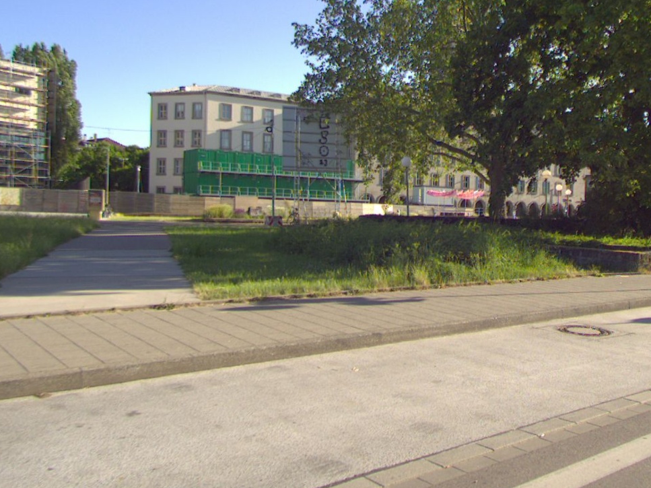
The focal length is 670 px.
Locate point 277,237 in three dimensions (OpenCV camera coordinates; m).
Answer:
(-1.37, -0.18, 19.56)

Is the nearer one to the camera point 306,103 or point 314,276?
point 314,276

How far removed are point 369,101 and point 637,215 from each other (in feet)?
49.1

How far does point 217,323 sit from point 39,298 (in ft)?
9.07

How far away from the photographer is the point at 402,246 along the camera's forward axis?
1354 cm

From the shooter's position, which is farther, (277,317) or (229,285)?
(229,285)

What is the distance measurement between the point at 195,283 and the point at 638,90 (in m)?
11.7

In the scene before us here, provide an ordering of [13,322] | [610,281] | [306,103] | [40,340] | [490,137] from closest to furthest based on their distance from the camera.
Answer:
[40,340] → [13,322] → [610,281] → [490,137] → [306,103]

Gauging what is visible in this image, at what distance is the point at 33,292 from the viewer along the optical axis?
31.4 ft

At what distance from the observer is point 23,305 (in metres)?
8.46

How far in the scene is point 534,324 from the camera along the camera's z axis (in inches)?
356

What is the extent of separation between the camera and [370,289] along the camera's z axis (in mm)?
10897

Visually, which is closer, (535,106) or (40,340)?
(40,340)

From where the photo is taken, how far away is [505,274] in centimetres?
1321

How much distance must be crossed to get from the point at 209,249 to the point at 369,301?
27.2 feet

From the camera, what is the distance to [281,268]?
12918 mm

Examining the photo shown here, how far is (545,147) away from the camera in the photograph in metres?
20.9

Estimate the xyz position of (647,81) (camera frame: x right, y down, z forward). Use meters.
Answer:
(7.92, -3.86, 15.65)

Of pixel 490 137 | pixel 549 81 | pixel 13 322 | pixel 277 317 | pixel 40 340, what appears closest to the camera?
pixel 40 340

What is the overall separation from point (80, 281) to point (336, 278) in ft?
13.3

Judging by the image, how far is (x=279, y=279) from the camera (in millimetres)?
10867

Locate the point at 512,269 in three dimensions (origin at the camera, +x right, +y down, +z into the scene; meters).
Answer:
(3.88, 0.51, 13.54)

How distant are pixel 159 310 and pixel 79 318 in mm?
969
